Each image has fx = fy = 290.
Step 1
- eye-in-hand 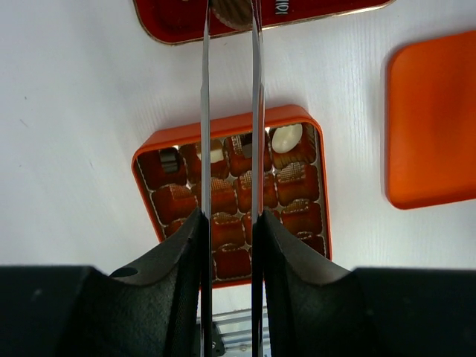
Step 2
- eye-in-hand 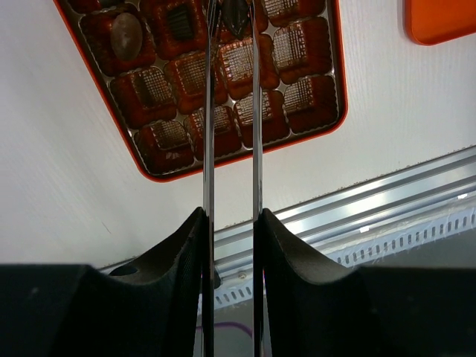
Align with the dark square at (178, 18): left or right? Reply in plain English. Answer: Aligning the TCP with the dark square at (178, 18) requires a shift to the left.
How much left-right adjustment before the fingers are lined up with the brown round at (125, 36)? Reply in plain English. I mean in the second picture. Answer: To line the gripper up with the brown round at (125, 36), it needs to move 8.0cm to the left.
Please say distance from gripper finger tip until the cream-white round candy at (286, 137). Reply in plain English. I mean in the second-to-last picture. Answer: The distance from the fingertips to the cream-white round candy at (286, 137) is 17.3cm.
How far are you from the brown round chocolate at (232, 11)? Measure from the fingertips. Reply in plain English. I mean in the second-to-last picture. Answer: Distance from the claw tips to the brown round chocolate at (232, 11) is estimated at 13.4cm.
